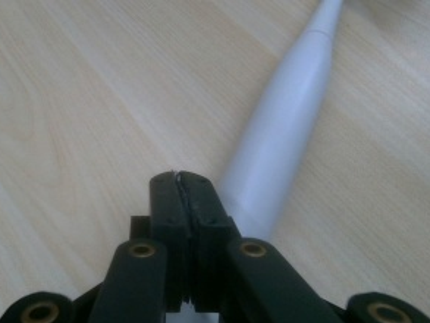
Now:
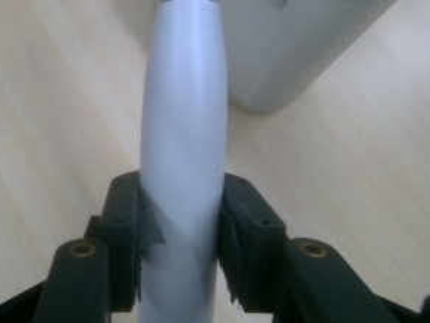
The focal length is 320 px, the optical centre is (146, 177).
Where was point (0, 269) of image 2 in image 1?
[104, 179]
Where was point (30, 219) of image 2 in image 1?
[137, 117]
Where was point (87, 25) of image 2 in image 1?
out of view
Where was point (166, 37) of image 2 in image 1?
moved
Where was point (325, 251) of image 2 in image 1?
on the gripper
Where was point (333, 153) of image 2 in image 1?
out of view
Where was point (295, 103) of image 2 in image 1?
out of view
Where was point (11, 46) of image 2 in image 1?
out of view
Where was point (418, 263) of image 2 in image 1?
out of view
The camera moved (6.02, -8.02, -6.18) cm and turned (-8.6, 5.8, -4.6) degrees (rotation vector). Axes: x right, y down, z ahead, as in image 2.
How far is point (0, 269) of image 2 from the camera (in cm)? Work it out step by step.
Same point in image 1: (104, 179)
Lens distortion: small
Without the rotation = (104, 179) rotated by (8.6, -5.8, 4.6) degrees = (72, 125)
Parallax in y = 125 - 269 = -144 px
Pixels from centre = 125 - 177 = -52 px
Depth = (focal length × move down - pixels from centre × move ahead) / parallax = (320 × (-8.02) - (-52) × (-6.18)) / (-144) = (-2566.4 - 321.36) / (-144) = -2887.76 / (-144) = 20.1 cm
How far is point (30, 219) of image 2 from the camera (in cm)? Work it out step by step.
Same point in image 1: (137, 117)
Lens distortion: small
Without the rotation = (137, 117) rotated by (8.6, -5.8, 4.6) degrees = (110, 63)
Parallax in y = 63 - 219 = -156 px
Pixels from centre = 63 - 177 = -114 px
Depth = (focal length × move down - pixels from centre × move ahead) / parallax = (320 × (-8.02) - (-114) × (-6.18)) / (-156) = (-2566.4 - 704.52) / (-156) = -3270.92 / (-156) = 21.0 cm
